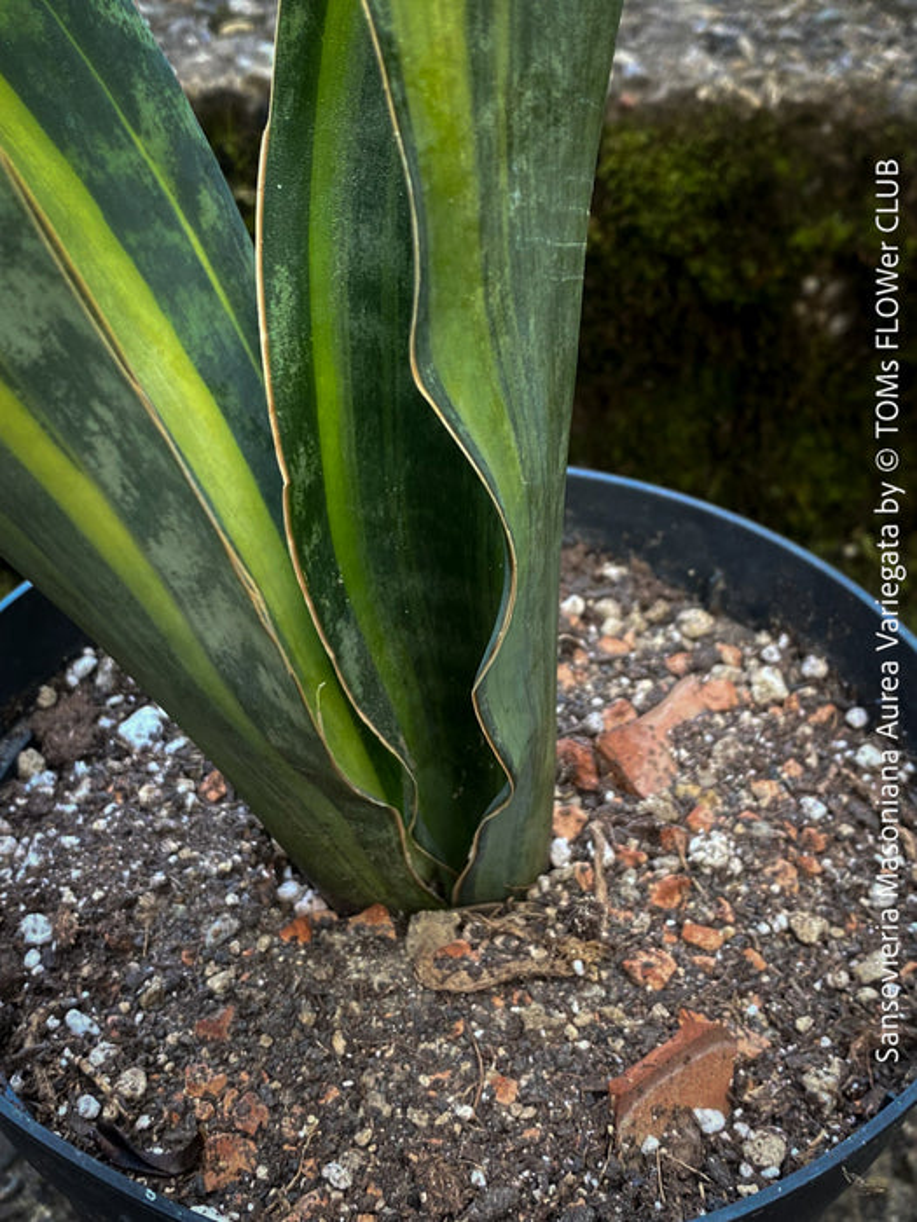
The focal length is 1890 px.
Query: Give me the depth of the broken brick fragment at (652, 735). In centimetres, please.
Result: about 35.6 centimetres
